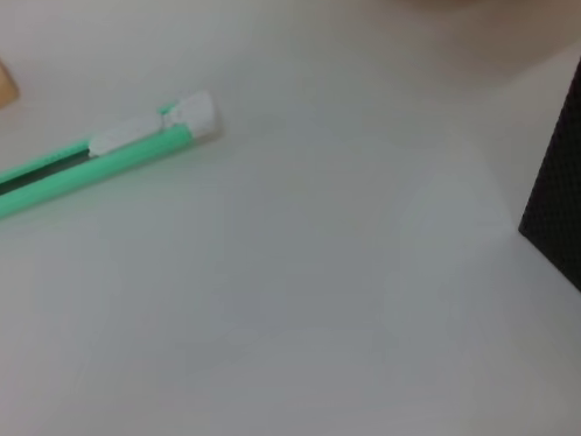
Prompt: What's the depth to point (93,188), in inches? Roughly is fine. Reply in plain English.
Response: The range from the camera to point (93,188) is 10 inches.

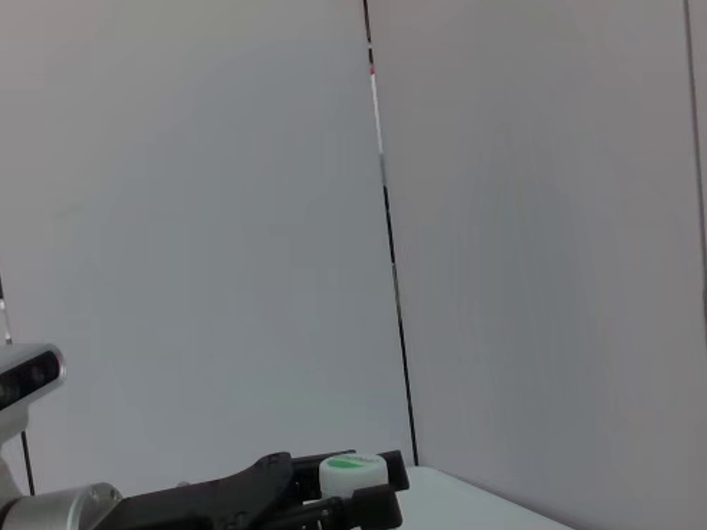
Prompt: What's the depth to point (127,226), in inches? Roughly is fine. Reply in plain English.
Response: The range from the camera to point (127,226) is 33 inches.

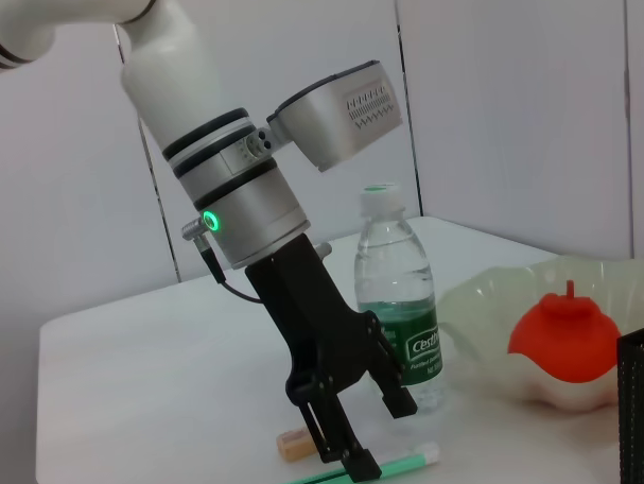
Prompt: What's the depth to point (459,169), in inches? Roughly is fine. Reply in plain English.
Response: The range from the camera to point (459,169) is 37 inches.

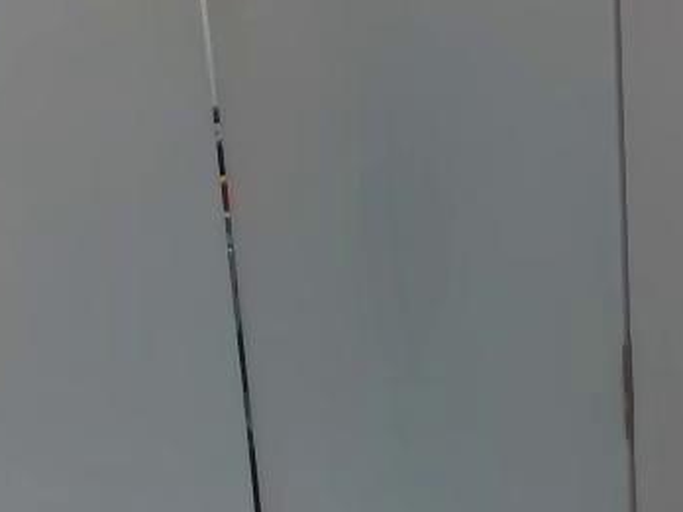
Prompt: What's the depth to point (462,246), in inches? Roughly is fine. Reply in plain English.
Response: The range from the camera to point (462,246) is 25 inches.

